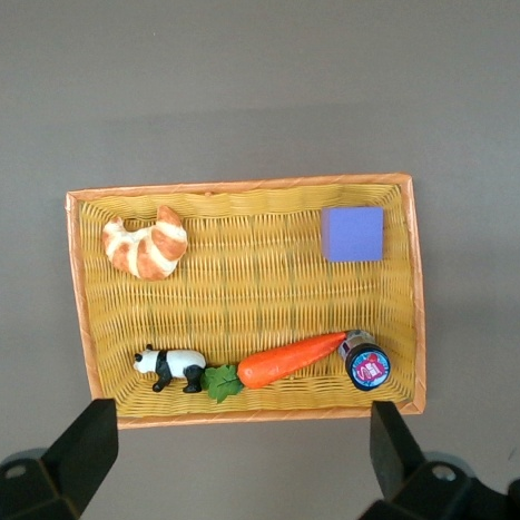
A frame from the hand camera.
Input: Tell me the end-effector-frame translation to the purple block at (352, 231). Roughly is fine.
Output: right by 4 inches, then up by 3 inches, then forward by 13 inches
Input: Quick one: lateral offset from the jaws to the croissant at (147, 253)? Roughly is fine.
Output: left by 5 inches
Input: Test item: indicate whether the small bottle at (368, 363) is located left or right of the gripper.
Output: right
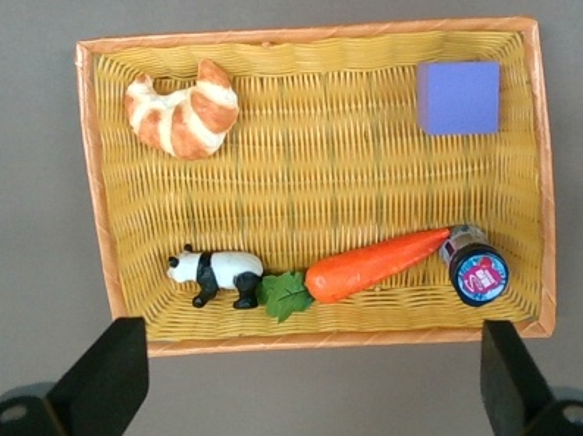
Input: Tell me the end-effector-frame translation to the purple block at (457, 91). Roughly is fine.
Output: right by 4 inches, then up by 3 inches, then forward by 13 inches
Input: Quick one: lateral offset from the jaws to the toy panda at (216, 270)? Roughly is fine.
Output: left by 5 inches
Input: Test item: indicate whether the croissant at (187, 124) is located left or right of the gripper.
Output: left
